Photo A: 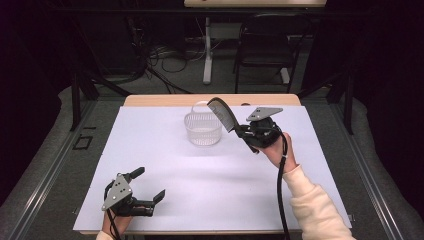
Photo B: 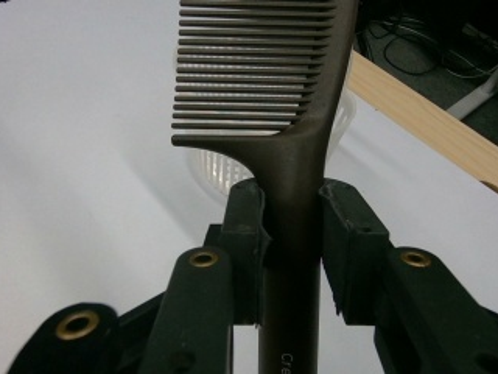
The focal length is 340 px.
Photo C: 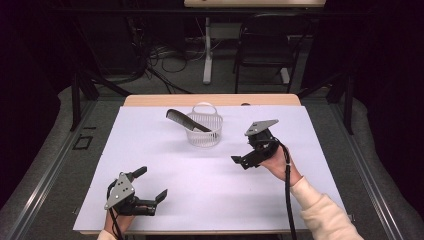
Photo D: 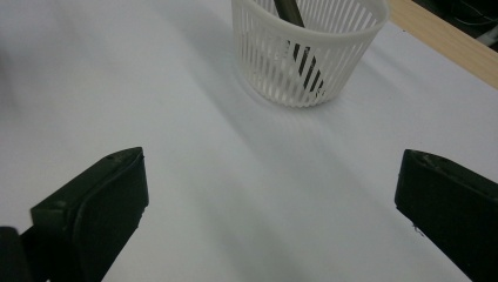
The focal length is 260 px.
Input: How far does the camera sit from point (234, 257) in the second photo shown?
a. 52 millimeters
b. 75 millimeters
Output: b
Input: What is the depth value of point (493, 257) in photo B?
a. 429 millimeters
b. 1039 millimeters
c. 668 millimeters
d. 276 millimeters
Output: d
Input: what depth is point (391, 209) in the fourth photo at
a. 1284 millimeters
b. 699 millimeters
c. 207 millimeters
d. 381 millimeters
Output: c
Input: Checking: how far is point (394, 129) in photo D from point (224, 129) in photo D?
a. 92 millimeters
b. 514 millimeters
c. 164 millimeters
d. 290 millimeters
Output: c
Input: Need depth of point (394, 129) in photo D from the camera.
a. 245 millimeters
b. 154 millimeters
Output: a
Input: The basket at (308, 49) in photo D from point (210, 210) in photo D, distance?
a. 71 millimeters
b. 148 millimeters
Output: b
